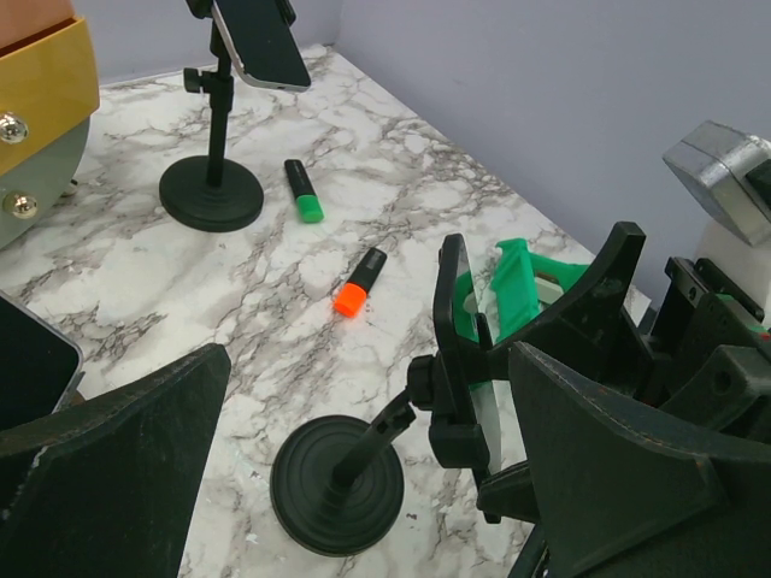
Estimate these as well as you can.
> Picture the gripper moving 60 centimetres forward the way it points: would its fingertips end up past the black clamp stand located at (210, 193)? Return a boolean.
True
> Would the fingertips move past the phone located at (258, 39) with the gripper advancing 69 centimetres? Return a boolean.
True
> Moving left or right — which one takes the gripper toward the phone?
Left
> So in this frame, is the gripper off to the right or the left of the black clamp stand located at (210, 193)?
Right
